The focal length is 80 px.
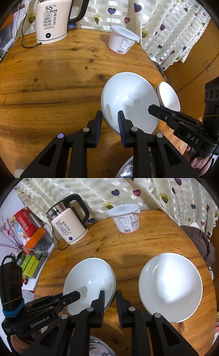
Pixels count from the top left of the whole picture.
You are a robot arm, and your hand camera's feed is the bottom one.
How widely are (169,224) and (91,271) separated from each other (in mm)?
337

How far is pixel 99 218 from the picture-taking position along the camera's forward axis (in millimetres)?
443

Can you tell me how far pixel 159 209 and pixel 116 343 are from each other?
0.601 meters

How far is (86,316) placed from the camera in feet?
0.218

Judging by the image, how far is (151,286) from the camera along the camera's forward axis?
0.387 feet

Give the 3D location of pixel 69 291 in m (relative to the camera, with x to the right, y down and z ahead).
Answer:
(-0.086, 0.043, 0.162)

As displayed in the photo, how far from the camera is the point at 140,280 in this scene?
4.54 inches

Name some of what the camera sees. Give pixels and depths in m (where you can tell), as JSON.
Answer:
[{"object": "round wooden table", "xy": [137, 249], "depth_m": 0.228}, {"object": "curtain", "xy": [177, 198]}, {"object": "metal bowl", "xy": [98, 348]}]

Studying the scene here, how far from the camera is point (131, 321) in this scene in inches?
2.62

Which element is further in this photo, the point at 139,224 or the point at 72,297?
the point at 139,224

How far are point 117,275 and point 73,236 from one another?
319 millimetres

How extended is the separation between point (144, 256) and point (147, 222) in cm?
19.4

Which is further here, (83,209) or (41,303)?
(83,209)

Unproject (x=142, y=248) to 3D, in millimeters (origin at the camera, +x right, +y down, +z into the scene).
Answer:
(93, -63, 222)

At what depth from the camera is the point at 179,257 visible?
10.6cm

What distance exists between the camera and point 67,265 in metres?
0.320

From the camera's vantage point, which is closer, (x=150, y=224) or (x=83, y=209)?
(x=150, y=224)

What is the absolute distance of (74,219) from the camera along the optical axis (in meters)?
0.325
